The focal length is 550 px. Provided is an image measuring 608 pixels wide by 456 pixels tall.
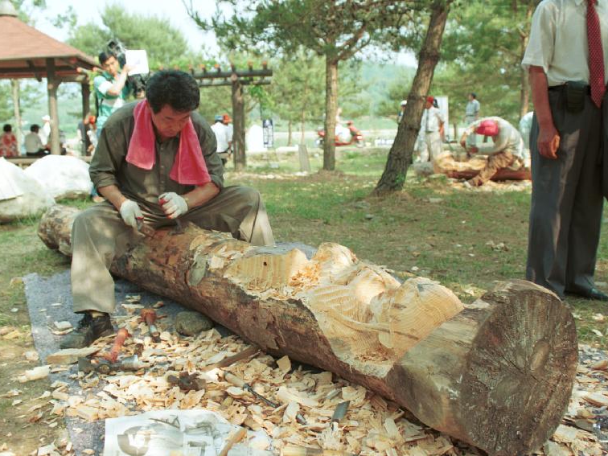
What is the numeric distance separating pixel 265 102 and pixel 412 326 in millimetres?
14613

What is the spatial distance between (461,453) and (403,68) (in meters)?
35.1

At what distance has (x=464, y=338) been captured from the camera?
1.58 m

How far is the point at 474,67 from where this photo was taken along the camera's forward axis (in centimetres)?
1678

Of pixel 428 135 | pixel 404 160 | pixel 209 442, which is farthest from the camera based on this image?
pixel 428 135

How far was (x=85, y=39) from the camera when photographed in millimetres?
26290

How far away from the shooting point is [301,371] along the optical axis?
2.29 metres

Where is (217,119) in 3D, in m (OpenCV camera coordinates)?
(-1.81, -2.27, 11.55)

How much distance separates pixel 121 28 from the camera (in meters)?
27.5

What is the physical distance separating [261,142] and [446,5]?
20.2 m

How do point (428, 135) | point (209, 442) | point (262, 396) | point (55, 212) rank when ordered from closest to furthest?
point (209, 442)
point (262, 396)
point (55, 212)
point (428, 135)

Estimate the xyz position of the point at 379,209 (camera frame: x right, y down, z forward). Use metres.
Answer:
(0.88, -0.22, 6.48)

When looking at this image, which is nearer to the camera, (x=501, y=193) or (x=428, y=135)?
(x=501, y=193)

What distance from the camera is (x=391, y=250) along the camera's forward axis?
458 centimetres

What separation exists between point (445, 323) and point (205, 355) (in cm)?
126

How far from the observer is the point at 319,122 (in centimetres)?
2940

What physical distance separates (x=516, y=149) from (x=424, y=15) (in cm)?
248

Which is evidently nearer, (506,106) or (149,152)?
(149,152)

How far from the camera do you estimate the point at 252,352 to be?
8.04ft

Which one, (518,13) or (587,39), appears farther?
(518,13)

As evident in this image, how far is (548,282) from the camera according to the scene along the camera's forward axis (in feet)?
10.2

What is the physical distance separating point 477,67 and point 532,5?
479cm

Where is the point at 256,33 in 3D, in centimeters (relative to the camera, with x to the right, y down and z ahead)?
(-62, -252, 717)
